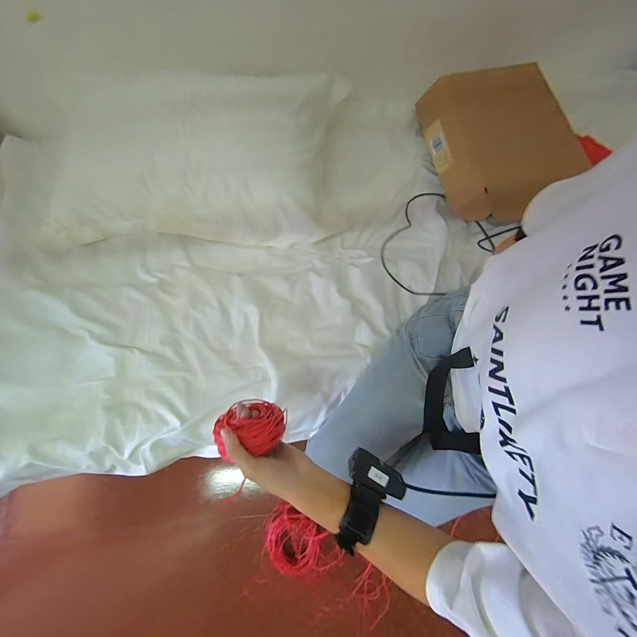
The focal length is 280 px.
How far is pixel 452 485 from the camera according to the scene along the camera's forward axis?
48.4 cm

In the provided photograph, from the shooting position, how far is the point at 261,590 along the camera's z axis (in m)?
0.963

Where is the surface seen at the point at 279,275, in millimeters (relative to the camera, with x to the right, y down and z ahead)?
(-99, -109, 697)

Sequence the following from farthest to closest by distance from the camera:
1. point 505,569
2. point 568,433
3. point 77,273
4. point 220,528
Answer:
point 220,528
point 77,273
point 505,569
point 568,433

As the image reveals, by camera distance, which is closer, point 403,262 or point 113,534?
point 403,262

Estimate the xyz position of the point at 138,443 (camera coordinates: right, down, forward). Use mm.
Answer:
(-378, 262, 581)

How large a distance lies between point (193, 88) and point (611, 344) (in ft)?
2.736

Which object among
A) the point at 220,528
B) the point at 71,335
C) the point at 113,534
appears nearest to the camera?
the point at 71,335

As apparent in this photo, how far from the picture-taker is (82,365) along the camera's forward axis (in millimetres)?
627

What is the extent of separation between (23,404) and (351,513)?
2.405ft

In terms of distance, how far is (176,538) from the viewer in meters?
1.204

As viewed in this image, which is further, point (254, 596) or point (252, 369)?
point (254, 596)

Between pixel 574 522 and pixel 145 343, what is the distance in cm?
73.9

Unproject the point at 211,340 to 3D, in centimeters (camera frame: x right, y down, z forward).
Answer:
(-24.6, 5.1, 63.4)

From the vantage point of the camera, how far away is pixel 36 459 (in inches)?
22.07

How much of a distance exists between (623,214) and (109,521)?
190.2 cm

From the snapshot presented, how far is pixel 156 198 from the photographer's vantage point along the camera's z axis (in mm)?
660

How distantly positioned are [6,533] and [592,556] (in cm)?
178.6

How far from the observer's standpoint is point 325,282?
65.1 centimetres

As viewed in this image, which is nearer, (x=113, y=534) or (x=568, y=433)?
(x=568, y=433)

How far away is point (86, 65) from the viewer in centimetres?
74.3

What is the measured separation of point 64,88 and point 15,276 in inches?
21.37

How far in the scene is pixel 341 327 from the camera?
0.621 metres
